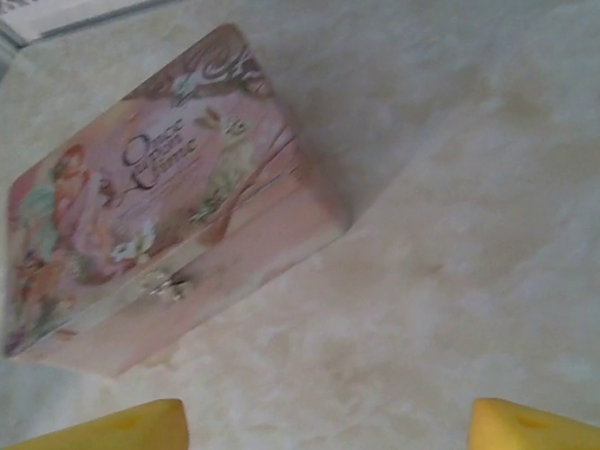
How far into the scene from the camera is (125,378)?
1.215 feet

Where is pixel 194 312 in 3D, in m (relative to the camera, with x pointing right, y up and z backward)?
(-0.077, -0.064, -0.342)

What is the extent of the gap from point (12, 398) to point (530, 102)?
19.42 inches

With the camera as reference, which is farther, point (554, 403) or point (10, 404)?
point (10, 404)

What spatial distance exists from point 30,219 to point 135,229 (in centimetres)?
12.1

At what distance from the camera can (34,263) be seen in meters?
0.345

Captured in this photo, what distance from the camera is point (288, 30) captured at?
48.0cm

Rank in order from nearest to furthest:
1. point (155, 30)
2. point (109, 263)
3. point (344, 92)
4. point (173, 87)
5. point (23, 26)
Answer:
point (109, 263) < point (173, 87) < point (344, 92) < point (155, 30) < point (23, 26)

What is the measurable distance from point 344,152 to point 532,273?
0.171 m

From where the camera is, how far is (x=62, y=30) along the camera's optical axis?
76.9cm

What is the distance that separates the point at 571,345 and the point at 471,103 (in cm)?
18.5

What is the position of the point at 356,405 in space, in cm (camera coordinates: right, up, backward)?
(3.4, -11.0, -27.7)

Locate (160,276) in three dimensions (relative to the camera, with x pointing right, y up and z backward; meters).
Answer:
(-0.087, -0.033, -0.293)

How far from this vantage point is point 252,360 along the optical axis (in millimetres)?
324

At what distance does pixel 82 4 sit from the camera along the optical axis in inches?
28.30

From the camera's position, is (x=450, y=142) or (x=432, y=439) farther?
(x=450, y=142)

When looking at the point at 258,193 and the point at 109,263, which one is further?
the point at 109,263

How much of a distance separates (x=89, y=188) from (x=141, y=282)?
109 millimetres

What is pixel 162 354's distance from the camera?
0.364m

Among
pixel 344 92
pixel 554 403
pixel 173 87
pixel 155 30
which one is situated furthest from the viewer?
pixel 155 30

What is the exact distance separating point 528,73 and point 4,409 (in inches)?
20.32

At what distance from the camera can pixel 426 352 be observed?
27.2 cm

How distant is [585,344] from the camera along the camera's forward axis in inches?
9.26
